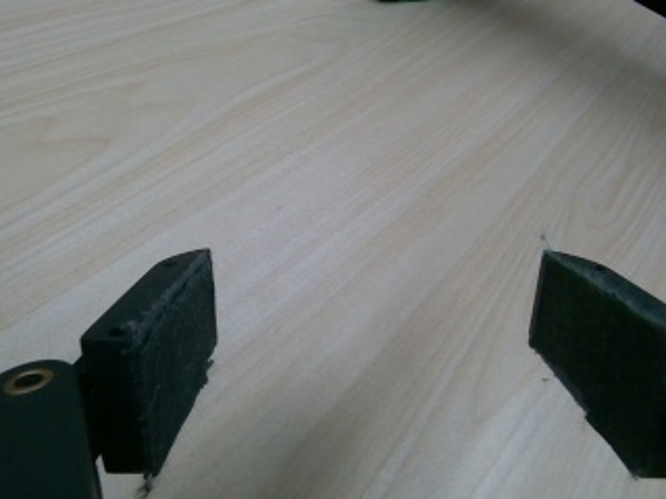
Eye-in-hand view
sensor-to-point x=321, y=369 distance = 14.4 cm
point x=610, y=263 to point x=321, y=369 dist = 14.4 cm
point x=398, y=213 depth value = 19.0 cm
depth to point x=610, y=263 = 20.1 cm
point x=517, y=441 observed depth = 14.4 cm
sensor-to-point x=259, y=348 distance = 14.4 cm
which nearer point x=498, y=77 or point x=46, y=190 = Point x=46, y=190
